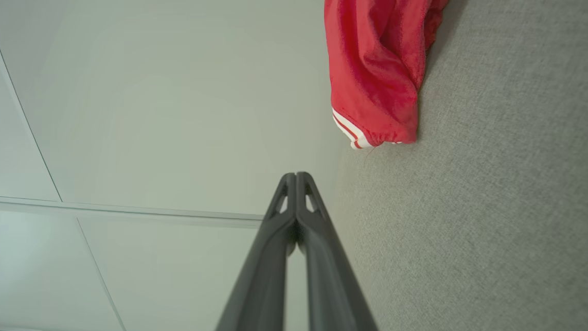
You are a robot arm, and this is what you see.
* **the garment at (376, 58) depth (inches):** 8.0
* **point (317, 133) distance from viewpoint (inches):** 20.0
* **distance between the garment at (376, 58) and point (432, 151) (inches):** 3.4
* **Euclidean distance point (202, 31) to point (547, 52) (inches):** 16.8
